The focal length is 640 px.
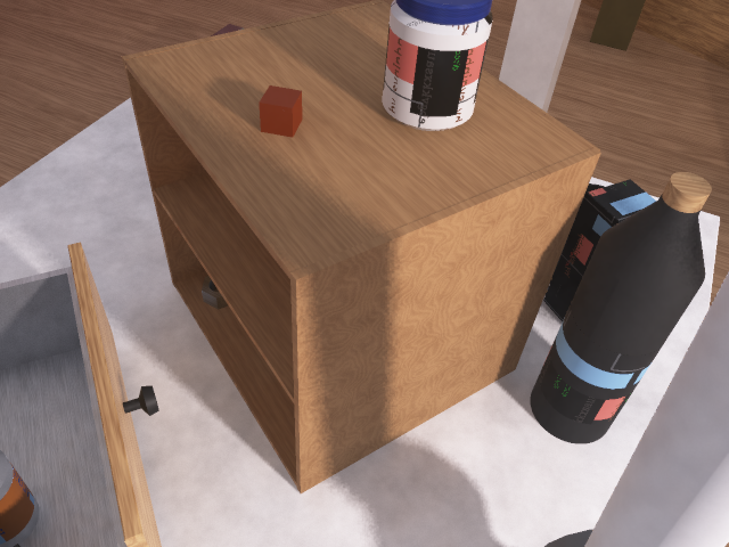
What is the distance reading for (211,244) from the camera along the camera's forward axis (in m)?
0.63

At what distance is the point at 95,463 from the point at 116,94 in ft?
7.88

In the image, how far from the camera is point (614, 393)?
0.61 meters

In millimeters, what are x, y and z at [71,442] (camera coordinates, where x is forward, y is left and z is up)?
(622, 284, -164)

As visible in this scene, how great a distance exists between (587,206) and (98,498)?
56.8 cm

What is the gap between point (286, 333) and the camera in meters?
0.56

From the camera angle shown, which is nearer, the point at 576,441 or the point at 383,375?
the point at 383,375

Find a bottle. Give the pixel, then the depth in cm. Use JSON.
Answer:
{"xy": [622, 312], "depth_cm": 53.5}

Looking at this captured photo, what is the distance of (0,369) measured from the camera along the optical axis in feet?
2.21

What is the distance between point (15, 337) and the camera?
0.65m

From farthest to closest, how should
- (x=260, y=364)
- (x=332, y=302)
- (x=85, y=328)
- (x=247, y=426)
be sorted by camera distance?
(x=260, y=364), (x=247, y=426), (x=85, y=328), (x=332, y=302)

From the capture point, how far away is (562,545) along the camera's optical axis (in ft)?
1.55

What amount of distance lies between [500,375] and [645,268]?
256 millimetres

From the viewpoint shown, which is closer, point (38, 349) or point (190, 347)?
point (38, 349)

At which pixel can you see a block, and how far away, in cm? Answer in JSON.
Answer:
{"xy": [280, 111], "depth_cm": 49.5}

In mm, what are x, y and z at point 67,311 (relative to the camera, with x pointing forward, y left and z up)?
(657, 304, -39)

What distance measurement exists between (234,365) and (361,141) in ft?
1.05

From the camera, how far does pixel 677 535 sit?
1.017 feet

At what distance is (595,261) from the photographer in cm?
54.7
